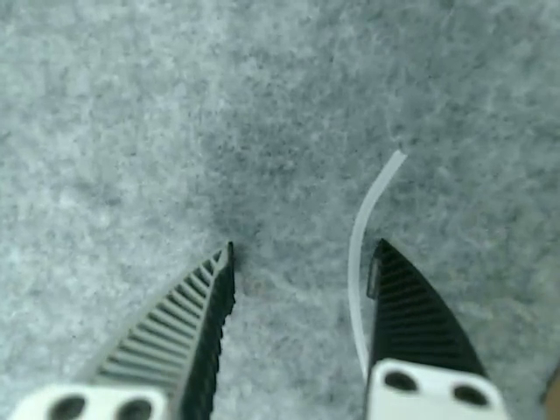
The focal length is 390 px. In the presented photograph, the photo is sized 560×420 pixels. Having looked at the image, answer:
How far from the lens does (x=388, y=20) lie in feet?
0.386

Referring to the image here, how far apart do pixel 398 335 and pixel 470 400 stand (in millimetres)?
19

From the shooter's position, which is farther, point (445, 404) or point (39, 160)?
point (39, 160)

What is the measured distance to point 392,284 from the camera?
0.107 meters

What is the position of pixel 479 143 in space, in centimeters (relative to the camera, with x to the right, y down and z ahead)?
(6.4, -2.3, 12.8)

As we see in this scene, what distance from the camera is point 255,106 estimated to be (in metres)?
0.124

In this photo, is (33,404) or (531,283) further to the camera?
(531,283)

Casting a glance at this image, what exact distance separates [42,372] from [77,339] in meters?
0.022

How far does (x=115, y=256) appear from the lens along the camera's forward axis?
0.139 m

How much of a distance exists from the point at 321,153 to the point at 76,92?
3.11 inches

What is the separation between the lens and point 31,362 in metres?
0.151

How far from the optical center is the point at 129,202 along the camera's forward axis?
0.437 feet

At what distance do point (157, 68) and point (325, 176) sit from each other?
62 millimetres

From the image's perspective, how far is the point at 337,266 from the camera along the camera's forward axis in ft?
0.458

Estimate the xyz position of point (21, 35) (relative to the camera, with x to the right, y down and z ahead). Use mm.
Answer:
(-78, -54, 118)

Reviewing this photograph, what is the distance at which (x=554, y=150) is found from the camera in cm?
12.7

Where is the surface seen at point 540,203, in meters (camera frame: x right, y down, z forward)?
(0.087, -0.004, 0.132)

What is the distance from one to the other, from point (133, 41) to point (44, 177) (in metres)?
0.053

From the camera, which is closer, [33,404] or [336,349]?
[33,404]

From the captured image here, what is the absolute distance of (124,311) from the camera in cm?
14.5

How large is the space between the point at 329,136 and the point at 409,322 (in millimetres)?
63
